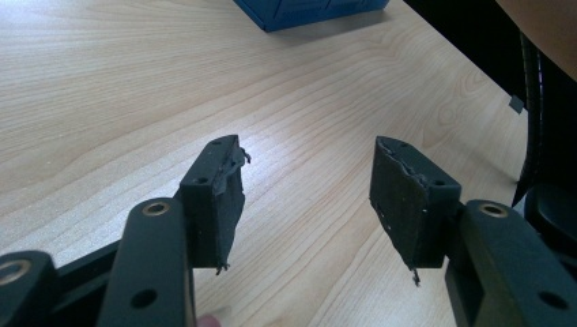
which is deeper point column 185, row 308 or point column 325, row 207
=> Point column 325, row 207.
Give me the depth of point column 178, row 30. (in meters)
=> About 0.231 m.
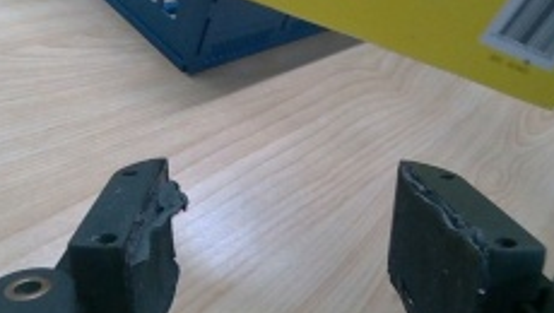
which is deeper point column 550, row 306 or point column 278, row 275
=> Point column 278, row 275.
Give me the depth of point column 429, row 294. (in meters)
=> About 0.095 m.
